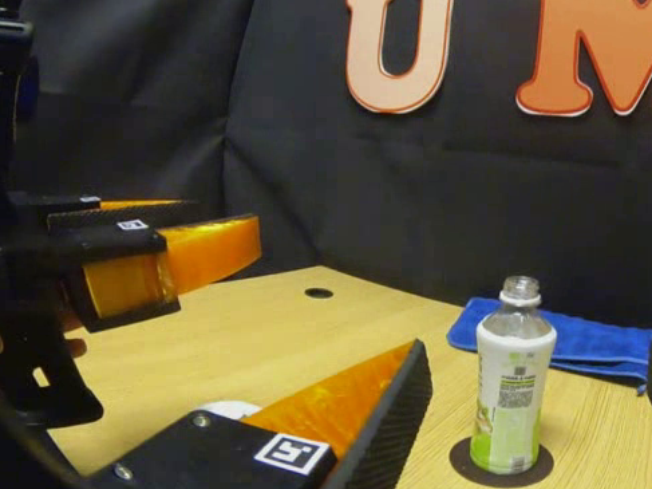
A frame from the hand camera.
> whats closer to the camera point [197, 111] or point [417, 326]
Tell me briefly.
Should be point [417, 326].
> How far from the camera would you say point [521, 68] is? Tell me briefly.
Roughly 53.5 cm from the viewpoint.
> Range to point [545, 169]? Tell me briefly.
Close to 54.6 cm.
